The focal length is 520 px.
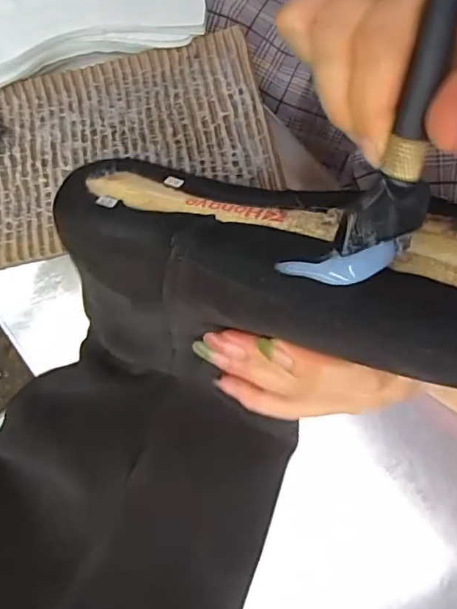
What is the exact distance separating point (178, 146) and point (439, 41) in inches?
9.12

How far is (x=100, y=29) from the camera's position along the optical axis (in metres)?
0.34

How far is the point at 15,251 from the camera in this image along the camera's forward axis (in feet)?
1.18

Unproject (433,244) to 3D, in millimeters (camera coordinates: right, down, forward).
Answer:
(86, -29, 222)

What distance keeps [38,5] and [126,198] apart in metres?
0.21

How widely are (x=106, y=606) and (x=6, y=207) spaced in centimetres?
26.3

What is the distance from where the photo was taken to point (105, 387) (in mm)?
340

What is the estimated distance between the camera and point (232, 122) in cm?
35.6

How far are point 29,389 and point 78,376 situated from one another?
0.03m

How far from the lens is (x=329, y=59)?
0.556 ft

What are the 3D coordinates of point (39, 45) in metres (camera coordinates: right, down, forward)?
(-0.142, -0.193, 0.341)

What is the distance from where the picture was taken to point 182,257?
0.750 ft

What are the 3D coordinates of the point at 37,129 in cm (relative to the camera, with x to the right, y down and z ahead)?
(-14.5, -13.4, 36.2)

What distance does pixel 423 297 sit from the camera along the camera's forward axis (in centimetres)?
20.7

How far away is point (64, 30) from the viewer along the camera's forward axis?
0.34 meters

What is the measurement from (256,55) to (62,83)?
0.552ft

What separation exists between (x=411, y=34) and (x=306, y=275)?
9.7cm

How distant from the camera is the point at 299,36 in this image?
0.572ft
